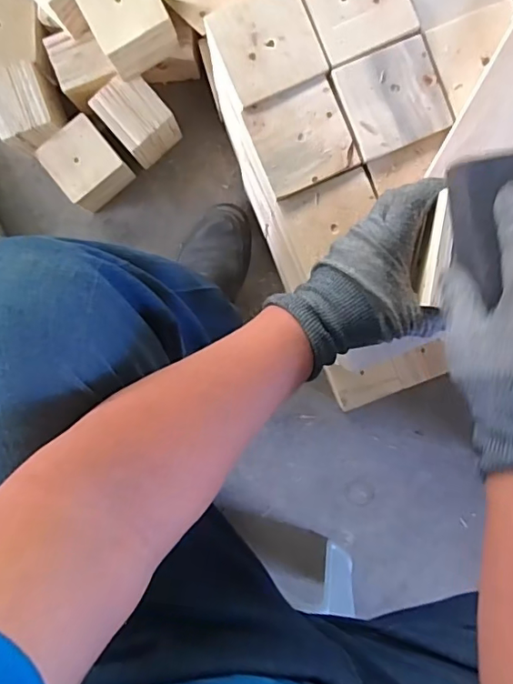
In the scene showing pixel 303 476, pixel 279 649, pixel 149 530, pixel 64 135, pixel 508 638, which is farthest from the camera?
pixel 303 476

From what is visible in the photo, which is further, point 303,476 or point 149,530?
point 303,476

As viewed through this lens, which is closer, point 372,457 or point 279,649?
point 279,649

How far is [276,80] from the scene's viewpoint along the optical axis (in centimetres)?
47.9

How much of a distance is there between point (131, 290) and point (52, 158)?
459 mm

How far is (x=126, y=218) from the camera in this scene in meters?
0.78

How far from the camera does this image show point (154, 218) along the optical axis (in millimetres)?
781

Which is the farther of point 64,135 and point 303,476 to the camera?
point 303,476

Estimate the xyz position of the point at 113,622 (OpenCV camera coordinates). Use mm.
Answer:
(-74, 145, 263)

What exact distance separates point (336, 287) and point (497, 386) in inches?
5.61

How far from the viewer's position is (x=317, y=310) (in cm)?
39.4

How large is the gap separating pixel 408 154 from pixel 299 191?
0.368ft

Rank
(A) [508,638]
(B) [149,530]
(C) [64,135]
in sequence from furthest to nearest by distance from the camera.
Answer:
1. (C) [64,135]
2. (A) [508,638]
3. (B) [149,530]

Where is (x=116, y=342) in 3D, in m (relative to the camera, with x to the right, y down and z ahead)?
(-0.093, 0.000, 0.339)

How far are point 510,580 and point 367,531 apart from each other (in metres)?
0.53

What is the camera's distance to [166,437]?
297 mm

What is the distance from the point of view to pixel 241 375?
337 mm

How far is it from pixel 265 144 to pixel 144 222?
34.5 centimetres

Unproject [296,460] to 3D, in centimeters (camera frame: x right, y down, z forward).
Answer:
(6.2, 18.7, 80.4)

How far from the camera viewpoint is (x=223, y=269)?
0.73m

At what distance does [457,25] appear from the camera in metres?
0.48

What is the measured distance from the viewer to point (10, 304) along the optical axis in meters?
0.29

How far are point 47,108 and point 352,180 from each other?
0.47 m
